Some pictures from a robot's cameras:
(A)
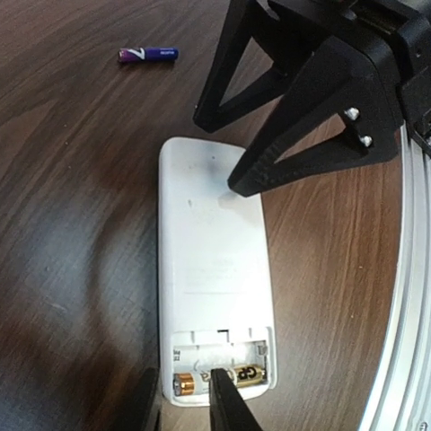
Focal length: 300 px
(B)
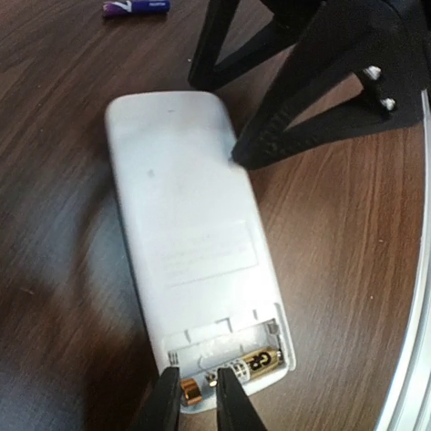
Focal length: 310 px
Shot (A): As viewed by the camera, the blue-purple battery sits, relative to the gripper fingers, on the left.
